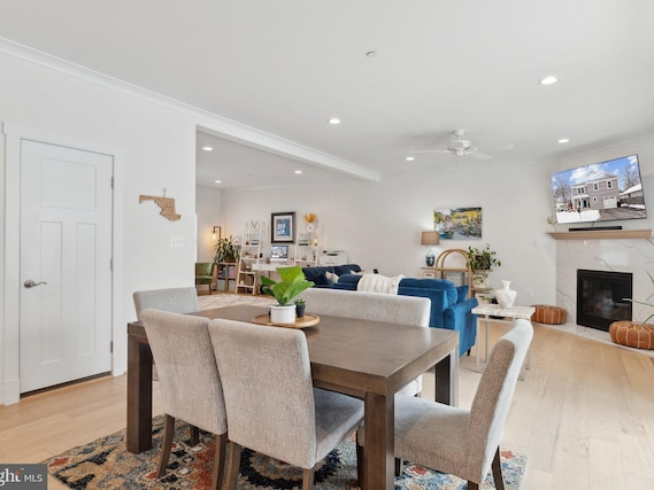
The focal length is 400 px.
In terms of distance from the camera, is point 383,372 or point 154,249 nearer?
point 383,372

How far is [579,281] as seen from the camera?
5.75m

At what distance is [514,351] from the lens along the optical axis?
4.27 ft

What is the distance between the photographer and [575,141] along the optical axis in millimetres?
5133

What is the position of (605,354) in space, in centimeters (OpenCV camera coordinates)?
(305, 120, 434)

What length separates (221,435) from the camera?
67.8 inches

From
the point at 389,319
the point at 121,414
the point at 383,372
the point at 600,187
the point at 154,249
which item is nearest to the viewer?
the point at 383,372

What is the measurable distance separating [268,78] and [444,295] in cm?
242

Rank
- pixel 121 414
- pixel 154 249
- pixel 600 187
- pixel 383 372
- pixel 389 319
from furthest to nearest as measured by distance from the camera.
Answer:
pixel 600 187, pixel 154 249, pixel 121 414, pixel 389 319, pixel 383 372

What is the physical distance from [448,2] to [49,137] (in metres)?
2.93

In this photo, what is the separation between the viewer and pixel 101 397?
3018mm

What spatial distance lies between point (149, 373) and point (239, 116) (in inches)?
116

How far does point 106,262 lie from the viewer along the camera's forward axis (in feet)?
11.2

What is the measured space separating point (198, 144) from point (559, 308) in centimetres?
576

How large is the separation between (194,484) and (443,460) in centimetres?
119

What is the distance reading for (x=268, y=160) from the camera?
6.63 metres

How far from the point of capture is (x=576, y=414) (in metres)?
2.75

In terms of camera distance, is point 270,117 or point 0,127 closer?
point 0,127

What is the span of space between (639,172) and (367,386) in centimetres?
521

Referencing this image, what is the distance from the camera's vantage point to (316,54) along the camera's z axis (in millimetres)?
2907

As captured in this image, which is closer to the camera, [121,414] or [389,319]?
[389,319]

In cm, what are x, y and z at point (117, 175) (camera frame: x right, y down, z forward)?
(-177, -60, 346)

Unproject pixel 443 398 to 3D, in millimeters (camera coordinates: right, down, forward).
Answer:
(595, 788, 2046)
